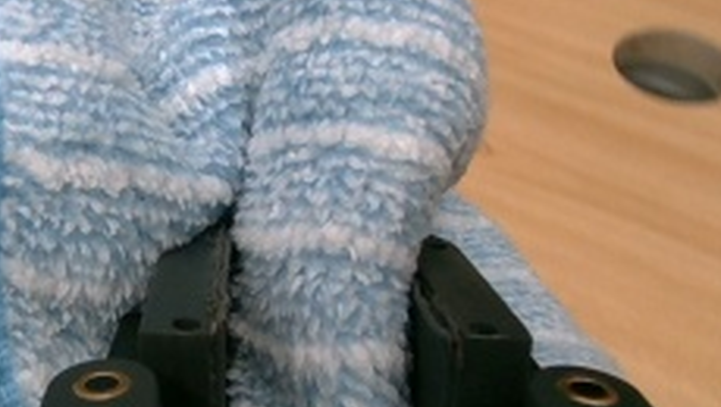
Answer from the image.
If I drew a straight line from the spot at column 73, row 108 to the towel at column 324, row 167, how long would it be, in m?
Looks like 0.035 m.
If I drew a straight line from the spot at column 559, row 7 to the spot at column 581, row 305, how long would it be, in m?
Looks like 0.165 m.
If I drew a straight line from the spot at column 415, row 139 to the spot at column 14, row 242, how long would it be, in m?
Looks like 0.055 m.
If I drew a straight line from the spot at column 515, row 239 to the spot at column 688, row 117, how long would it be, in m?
Looks like 0.099 m.
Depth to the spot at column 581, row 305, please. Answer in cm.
About 23.7 cm.
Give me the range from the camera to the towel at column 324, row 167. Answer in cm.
I'd estimate 9.0 cm.
